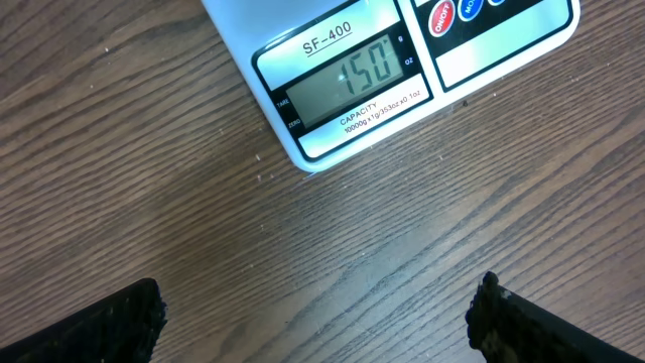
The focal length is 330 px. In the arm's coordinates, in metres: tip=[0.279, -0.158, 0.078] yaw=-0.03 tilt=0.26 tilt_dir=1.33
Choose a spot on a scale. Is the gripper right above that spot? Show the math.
Scale: pixel (355, 66)
Going straight down, the gripper lands at: (313, 212)
Error right in the picture ~ 0.018 m
Error up in the picture ~ 0.074 m
Picture right, in the arm's axes = (cos(yaw), sin(yaw)) = (cos(-0.03), sin(-0.03)) = (1.000, -0.030)
Picture up, in the arm's axes = (-sin(yaw), cos(yaw)) = (0.030, 1.000)
Move = error right * picture right + error up * picture up = 0.018 * (1.000, -0.030) + 0.074 * (0.030, 1.000) = (0.020, 0.073) m
Goal = tip + move = (0.279, -0.158) + (0.020, 0.073) = (0.299, -0.085) m
Distance to move = sqrt(0.020**2 + 0.073**2) = 0.076 m
Lined up (within 0.02 m)? 0.076 >= 0.02, so no
